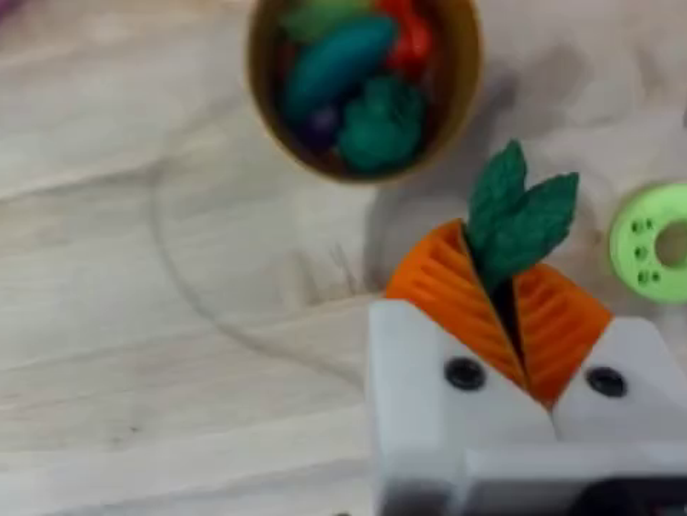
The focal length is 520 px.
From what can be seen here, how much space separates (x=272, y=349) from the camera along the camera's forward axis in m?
0.43

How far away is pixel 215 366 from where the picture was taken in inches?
17.05

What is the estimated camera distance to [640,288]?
391 millimetres

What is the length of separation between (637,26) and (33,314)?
53.9 centimetres

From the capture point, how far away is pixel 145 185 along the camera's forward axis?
0.43 metres

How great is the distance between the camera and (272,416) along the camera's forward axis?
0.43m

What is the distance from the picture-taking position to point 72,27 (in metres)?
0.42

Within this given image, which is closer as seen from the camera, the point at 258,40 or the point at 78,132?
the point at 258,40

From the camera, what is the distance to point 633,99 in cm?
39.9

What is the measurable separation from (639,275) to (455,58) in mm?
216

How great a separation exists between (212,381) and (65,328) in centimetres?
13.5

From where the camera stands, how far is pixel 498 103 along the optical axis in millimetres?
405

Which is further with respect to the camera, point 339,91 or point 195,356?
point 195,356

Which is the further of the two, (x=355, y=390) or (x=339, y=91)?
(x=355, y=390)

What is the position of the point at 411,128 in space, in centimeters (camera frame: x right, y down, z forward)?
(4.6, -8.7, 34.9)

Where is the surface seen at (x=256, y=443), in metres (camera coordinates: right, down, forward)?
(-0.072, 0.155, 0.435)

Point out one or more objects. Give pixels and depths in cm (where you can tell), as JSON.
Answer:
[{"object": "dark green vegetable", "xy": [521, 215]}, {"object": "bucket", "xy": [359, 86], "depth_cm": 34.9}]

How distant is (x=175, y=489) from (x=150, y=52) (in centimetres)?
36.1
